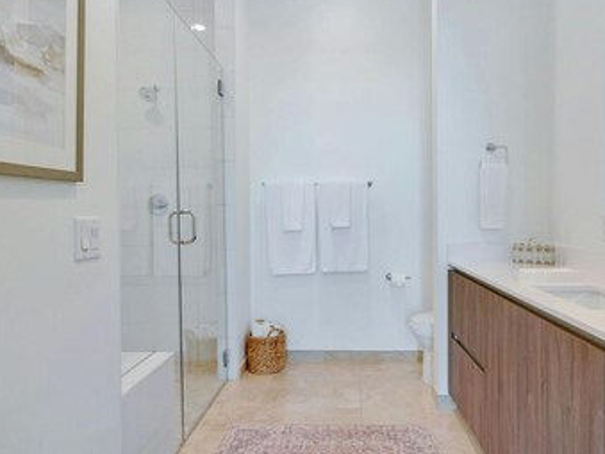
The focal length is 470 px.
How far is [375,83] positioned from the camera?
3.24m

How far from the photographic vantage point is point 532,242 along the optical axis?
229 cm

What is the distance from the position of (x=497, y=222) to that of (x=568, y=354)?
1389 mm

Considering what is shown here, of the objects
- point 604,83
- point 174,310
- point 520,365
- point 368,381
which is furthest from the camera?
point 368,381

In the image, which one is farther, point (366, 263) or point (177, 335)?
point (366, 263)

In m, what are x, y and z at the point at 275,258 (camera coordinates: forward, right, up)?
(3.28, -0.17, -0.21)

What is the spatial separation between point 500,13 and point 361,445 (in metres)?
2.27

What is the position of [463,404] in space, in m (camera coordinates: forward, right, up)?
(2.19, 0.76, -0.83)

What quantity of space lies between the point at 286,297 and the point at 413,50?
6.37ft

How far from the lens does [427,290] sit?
10.7ft

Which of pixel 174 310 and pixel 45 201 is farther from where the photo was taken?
pixel 174 310

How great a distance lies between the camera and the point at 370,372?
3063mm

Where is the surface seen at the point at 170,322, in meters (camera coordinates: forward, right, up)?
(2.21, -0.59, -0.43)

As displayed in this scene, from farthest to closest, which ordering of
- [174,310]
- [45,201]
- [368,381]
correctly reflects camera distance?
[368,381], [174,310], [45,201]

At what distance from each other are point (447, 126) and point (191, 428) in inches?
78.6

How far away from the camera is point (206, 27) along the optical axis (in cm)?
322

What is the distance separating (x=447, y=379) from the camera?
2.45 metres

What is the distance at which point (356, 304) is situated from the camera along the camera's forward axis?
3.32 m

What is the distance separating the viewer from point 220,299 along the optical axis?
2.92 m

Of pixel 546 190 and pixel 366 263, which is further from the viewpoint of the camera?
pixel 366 263

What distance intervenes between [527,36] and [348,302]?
1997 mm

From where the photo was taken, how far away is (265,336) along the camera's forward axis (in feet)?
10.3

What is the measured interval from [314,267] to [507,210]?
1.36 m
